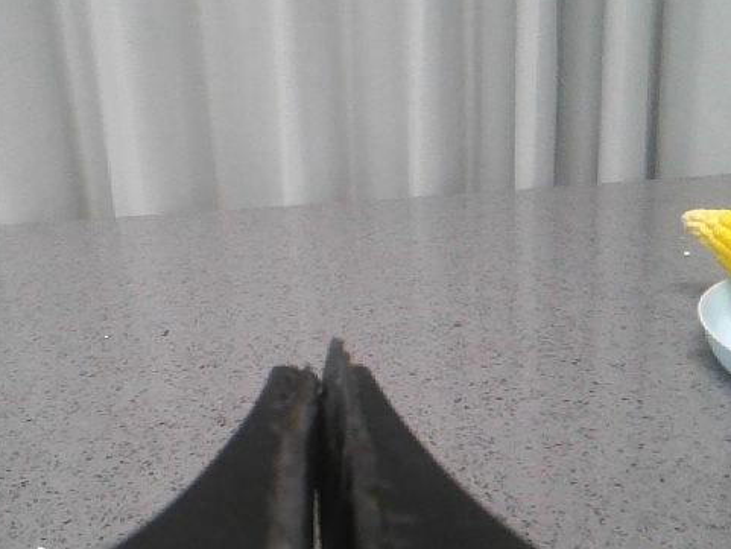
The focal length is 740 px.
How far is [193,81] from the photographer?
712 mm

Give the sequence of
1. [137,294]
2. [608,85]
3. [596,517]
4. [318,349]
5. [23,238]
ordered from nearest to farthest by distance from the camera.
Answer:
1. [596,517]
2. [318,349]
3. [137,294]
4. [23,238]
5. [608,85]

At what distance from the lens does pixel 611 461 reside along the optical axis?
30.5 centimetres

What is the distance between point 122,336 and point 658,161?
60.0cm

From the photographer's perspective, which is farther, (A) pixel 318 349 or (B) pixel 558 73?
(B) pixel 558 73

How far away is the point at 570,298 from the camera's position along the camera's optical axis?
47.2cm

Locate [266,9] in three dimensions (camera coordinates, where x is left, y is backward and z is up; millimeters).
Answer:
(93, -695, 250)

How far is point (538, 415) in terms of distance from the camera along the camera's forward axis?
0.339 meters

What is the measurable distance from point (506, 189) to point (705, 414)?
1.533 feet

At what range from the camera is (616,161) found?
78.2cm

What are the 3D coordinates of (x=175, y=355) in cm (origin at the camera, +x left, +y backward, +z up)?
(10.8, -41.9, -4.6)

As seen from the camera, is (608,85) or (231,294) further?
(608,85)

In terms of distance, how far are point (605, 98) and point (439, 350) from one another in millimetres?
463

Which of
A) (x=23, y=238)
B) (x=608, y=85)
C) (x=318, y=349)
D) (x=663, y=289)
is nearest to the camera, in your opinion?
(x=318, y=349)

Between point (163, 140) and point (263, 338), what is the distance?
364mm

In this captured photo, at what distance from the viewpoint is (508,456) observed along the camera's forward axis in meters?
0.310

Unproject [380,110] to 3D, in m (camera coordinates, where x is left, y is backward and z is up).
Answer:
(-0.015, -0.747, 0.165)

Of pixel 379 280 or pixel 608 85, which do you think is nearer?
pixel 379 280

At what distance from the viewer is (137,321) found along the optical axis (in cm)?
47.3

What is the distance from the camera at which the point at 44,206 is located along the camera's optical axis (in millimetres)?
739

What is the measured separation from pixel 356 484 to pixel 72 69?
0.710 m

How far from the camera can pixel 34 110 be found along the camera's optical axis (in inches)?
27.76

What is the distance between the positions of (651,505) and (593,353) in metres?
0.127
